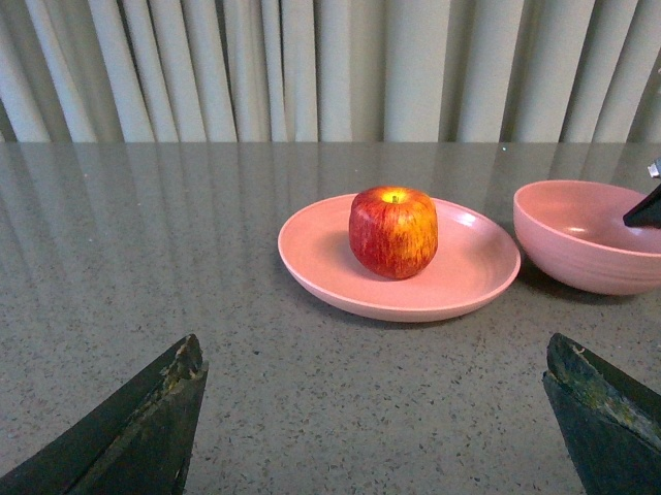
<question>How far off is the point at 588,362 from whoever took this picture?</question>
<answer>0.085 meters</answer>
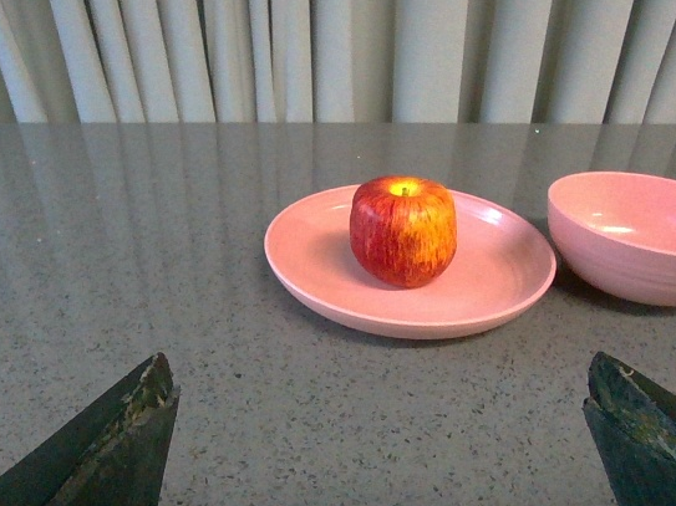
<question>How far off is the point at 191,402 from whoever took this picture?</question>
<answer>0.251 meters</answer>
